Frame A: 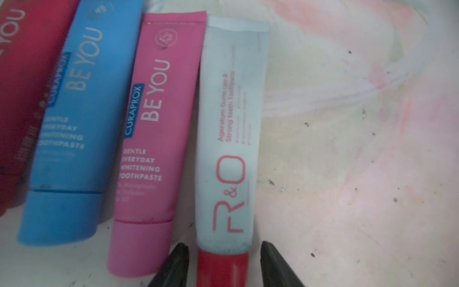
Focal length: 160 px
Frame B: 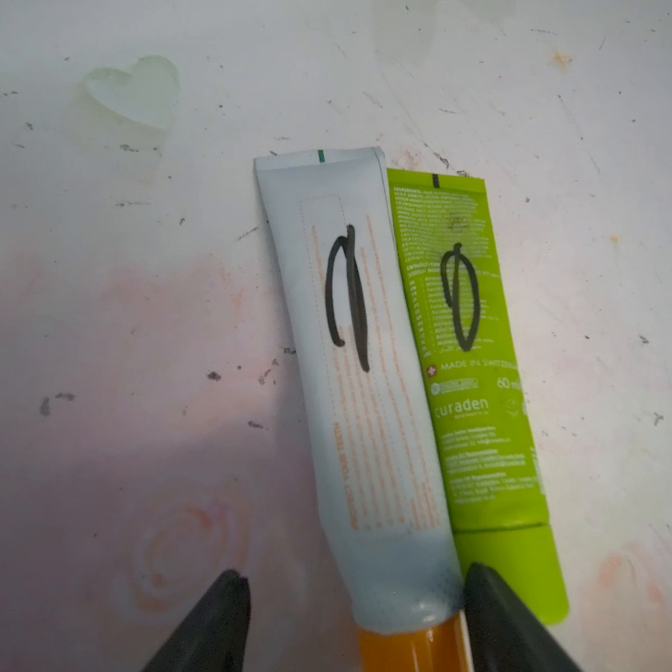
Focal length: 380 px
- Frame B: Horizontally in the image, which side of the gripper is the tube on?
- right
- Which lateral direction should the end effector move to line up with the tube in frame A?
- left
